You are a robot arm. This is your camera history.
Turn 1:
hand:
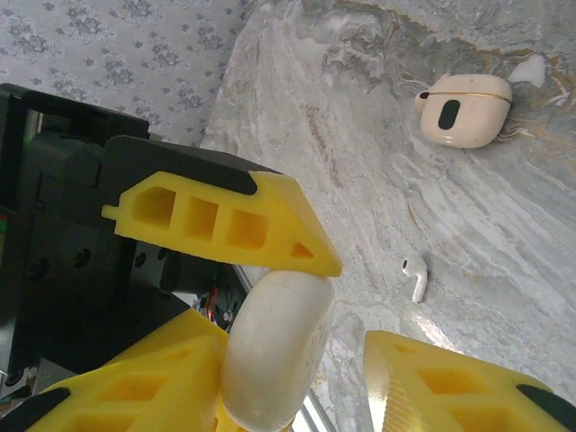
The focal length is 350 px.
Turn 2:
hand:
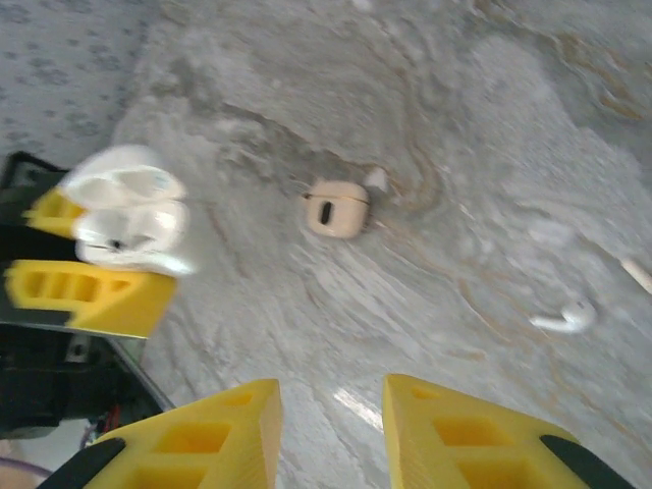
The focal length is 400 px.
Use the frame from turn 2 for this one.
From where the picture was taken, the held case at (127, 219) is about 143 millimetres away.
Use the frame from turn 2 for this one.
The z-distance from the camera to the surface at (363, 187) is 329 millimetres.
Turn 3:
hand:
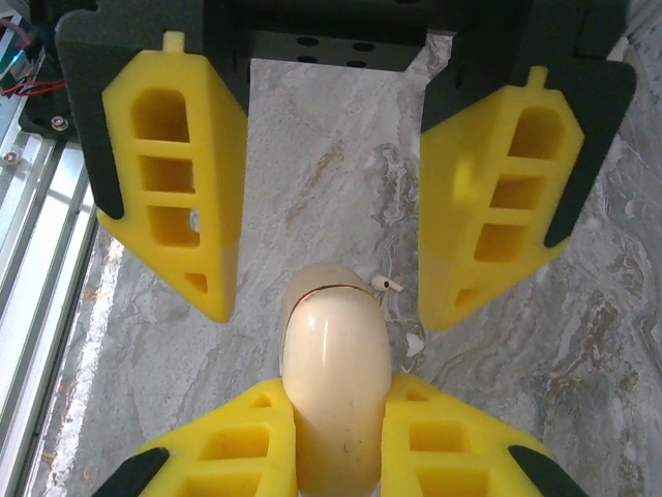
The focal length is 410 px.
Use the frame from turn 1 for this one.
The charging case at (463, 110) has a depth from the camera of 213 millimetres.
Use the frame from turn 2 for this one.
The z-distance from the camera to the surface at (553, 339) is 229 millimetres.
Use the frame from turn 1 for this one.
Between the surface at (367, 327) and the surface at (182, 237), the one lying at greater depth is the surface at (367, 327).
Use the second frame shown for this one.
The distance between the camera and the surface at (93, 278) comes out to 155 millimetres.
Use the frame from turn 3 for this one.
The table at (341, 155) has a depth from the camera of 441 millimetres.
